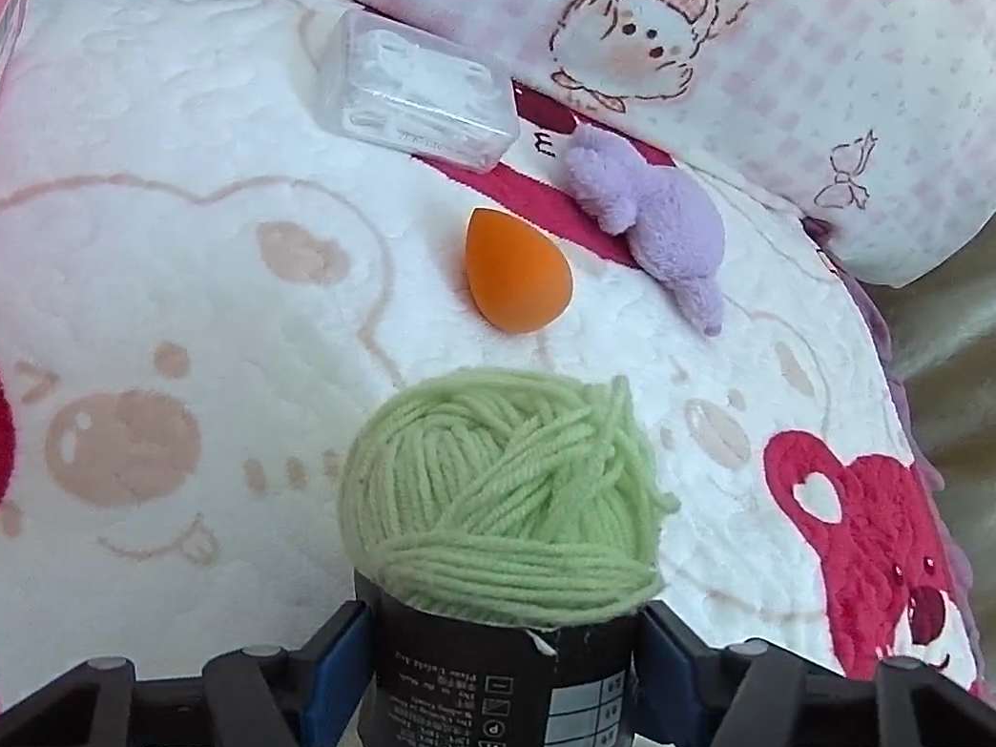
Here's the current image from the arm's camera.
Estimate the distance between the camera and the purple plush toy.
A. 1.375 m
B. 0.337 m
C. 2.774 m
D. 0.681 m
B
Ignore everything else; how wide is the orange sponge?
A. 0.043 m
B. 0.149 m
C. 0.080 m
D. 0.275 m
A
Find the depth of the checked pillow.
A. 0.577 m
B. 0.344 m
B
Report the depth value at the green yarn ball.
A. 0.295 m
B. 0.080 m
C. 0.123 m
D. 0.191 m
C
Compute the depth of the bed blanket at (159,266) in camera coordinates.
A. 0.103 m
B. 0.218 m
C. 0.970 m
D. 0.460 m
B
